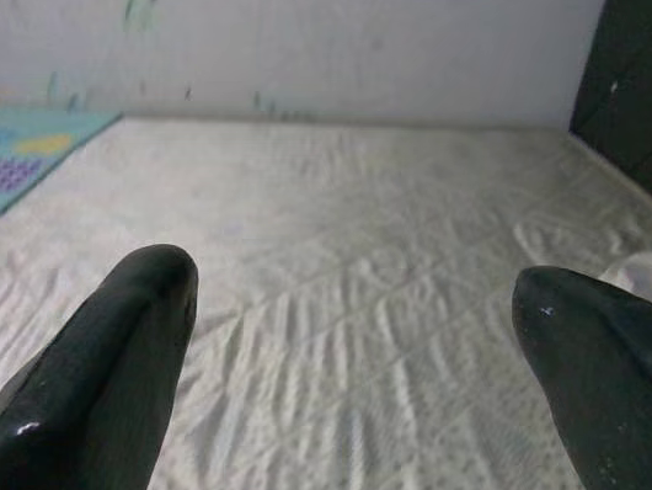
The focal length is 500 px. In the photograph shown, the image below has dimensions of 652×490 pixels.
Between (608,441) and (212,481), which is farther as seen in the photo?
(212,481)

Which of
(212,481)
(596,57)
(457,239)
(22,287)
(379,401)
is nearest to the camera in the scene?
(212,481)

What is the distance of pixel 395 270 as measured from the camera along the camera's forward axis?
31.24 inches

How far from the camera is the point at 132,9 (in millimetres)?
1252

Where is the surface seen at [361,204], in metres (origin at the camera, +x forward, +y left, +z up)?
(0.976, -0.068, 0.077)

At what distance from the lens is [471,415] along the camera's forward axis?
0.555m

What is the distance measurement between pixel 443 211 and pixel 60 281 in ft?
2.187

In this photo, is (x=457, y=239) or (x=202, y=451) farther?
(x=457, y=239)

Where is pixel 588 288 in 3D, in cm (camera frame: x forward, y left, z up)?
(8.4, -4.4, -0.7)

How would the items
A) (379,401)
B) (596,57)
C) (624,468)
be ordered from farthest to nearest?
(596,57) > (379,401) > (624,468)

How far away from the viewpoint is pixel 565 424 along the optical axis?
0.084 m

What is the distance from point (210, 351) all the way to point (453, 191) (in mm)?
627

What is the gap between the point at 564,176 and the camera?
1120mm

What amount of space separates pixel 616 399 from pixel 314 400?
52.2cm

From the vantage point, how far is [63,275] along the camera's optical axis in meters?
0.753

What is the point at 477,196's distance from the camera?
40.37 inches

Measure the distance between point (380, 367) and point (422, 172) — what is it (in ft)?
1.987

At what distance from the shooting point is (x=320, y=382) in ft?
1.933

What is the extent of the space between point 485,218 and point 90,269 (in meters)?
0.689

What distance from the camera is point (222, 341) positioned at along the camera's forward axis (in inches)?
25.26

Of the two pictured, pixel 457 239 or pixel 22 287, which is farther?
pixel 457 239

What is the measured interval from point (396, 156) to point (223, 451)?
33.09 inches

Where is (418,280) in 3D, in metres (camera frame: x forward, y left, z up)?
(0.773, -0.142, -0.054)
